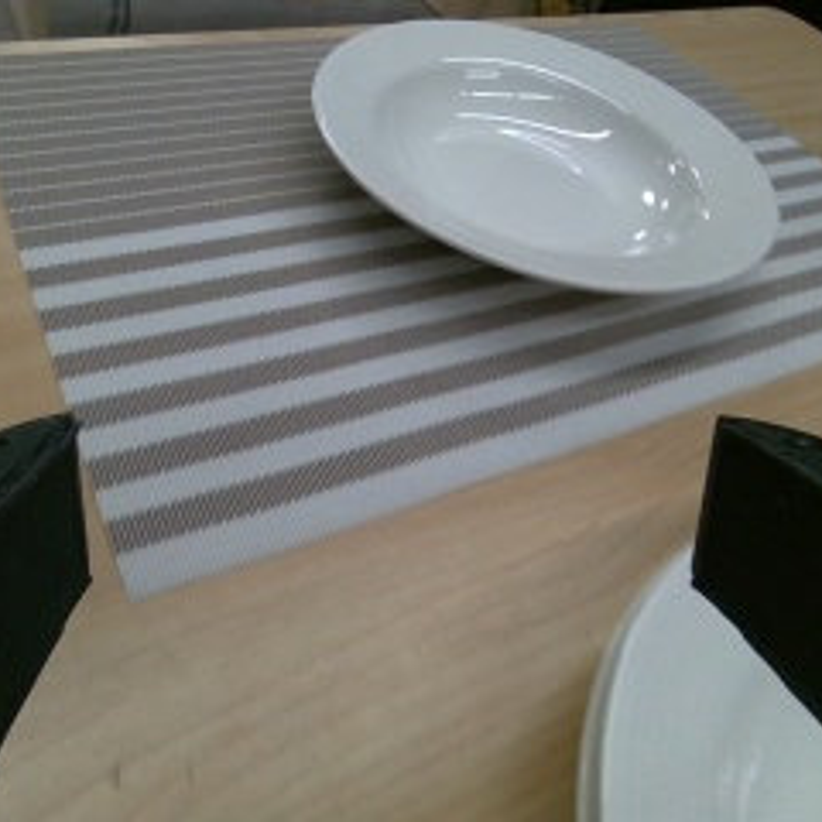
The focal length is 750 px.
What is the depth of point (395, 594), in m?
0.215
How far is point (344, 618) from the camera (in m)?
0.208
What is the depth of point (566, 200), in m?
0.352
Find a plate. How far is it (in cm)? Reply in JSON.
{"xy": [529, 148], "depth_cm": 37.3}
